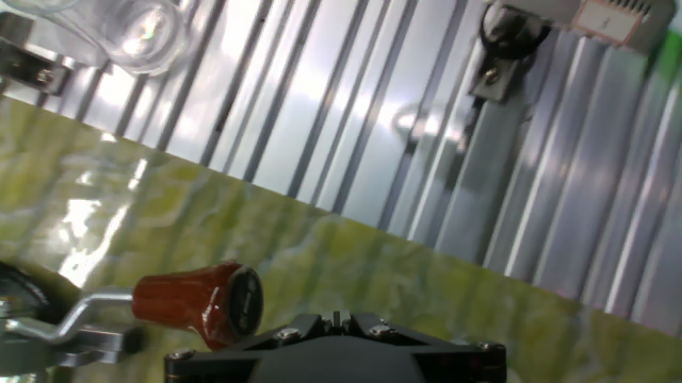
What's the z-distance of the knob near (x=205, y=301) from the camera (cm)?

From the lens, the knob near (x=205, y=301) is about 24.8 cm away.

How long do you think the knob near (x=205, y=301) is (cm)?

Measured end to end, the knob near (x=205, y=301) is approximately 7.0 cm.

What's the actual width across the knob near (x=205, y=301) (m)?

Side to side, the width of the knob near (x=205, y=301) is about 0.039 m.

